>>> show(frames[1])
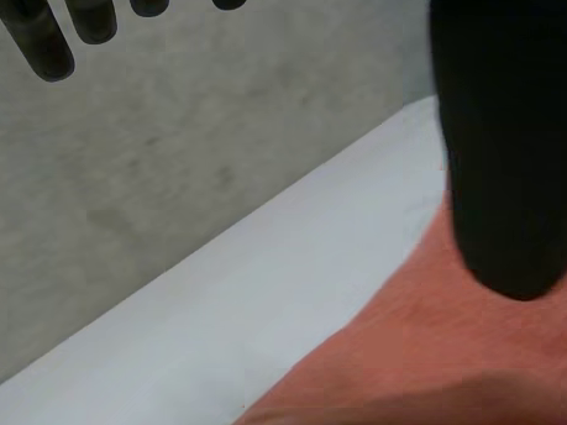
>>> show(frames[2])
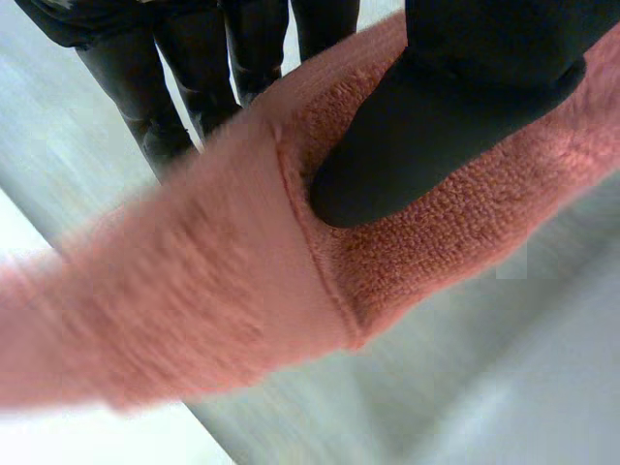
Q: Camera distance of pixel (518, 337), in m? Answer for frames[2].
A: 0.555 m
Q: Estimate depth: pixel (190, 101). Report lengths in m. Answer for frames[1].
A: 0.705 m
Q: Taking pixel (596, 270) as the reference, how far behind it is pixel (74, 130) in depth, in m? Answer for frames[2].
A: 0.115 m
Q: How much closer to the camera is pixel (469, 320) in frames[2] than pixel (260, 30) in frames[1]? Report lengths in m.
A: 0.209 m
